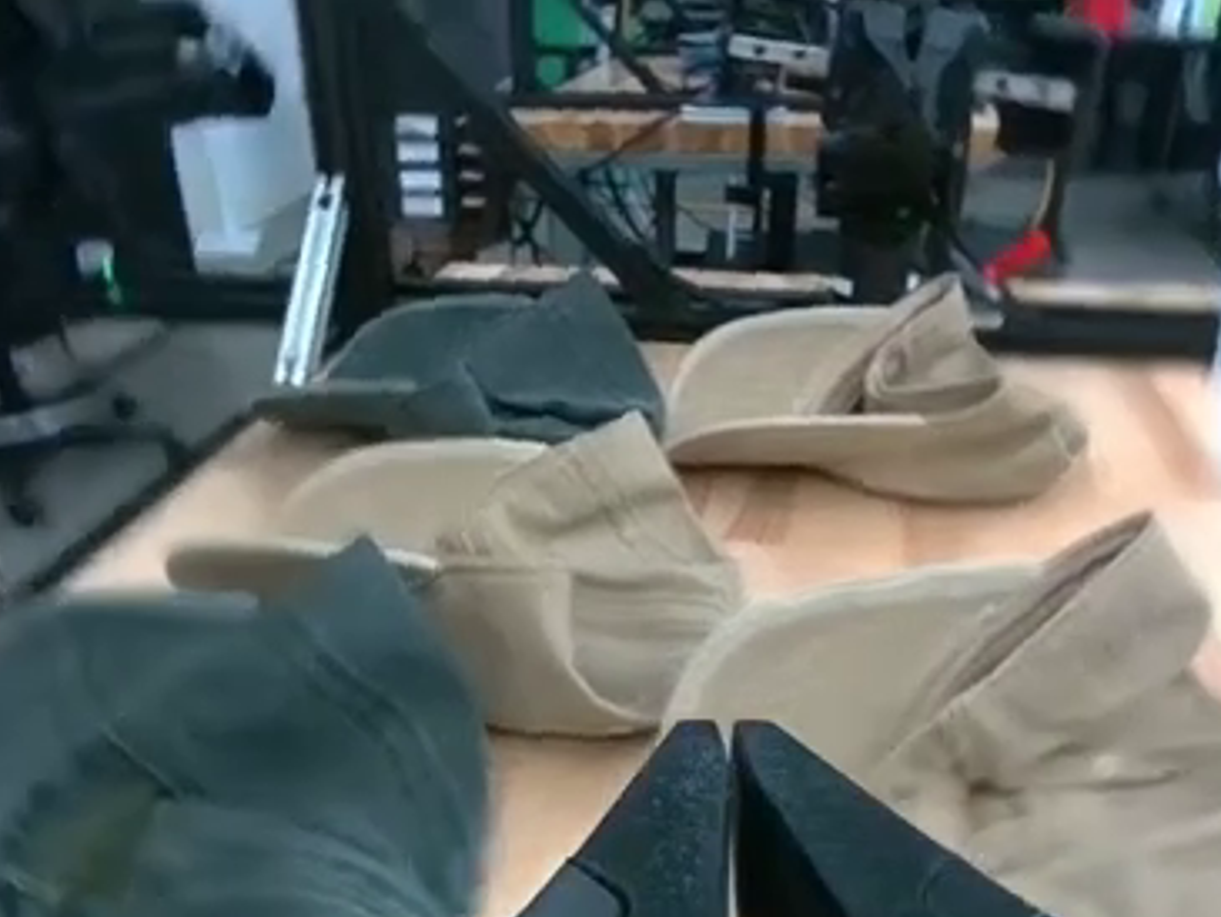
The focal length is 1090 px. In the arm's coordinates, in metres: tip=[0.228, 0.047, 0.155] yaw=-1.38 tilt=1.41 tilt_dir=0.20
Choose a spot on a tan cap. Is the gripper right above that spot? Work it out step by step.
Tan cap: pixel (995, 694)
Spot straight below the gripper: below the picture
Gap right in the picture ≈ 0.091 m
Gap up in the picture ≈ 0.198 m
Picture right, in the arm's axes = (cos(yaw), sin(yaw)) = (cos(-1.38), sin(-1.38)) = (0.190, -0.982)
Picture up, in the arm's axes = (-sin(yaw), cos(yaw)) = (0.982, 0.190)
Move = gap right × picture right + gap up × picture up = 0.091 × (0.190, -0.982) + 0.198 × (0.982, 0.190) = (0.212, -0.052) m
Goal = tip + move = (0.228, 0.047) + (0.212, -0.052) = (0.440, -0.005) m
Distance to move = √(0.212² + (-0.052)²) = 0.218 m
Lined up (within 0.02 m)? 0.218 ≥ 0.02, so no
